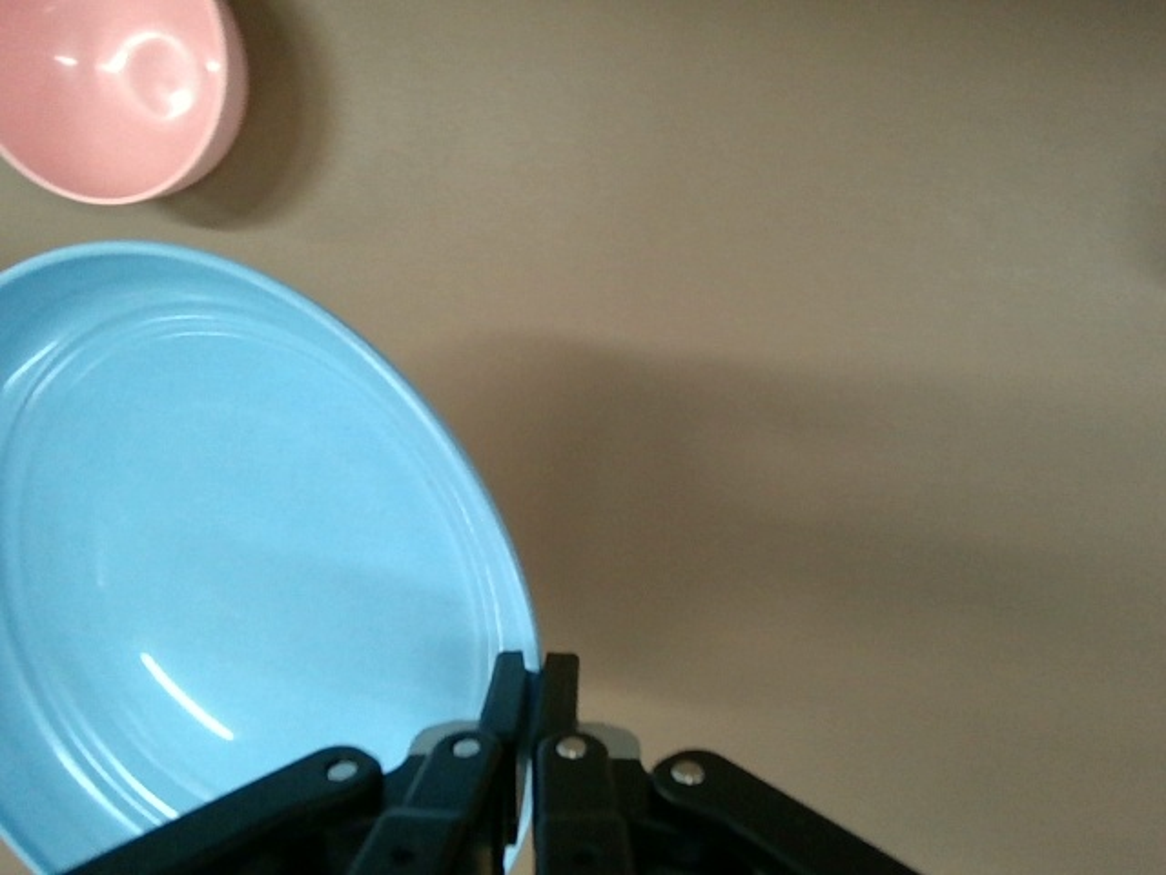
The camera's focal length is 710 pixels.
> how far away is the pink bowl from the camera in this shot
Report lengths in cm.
36.7 centimetres
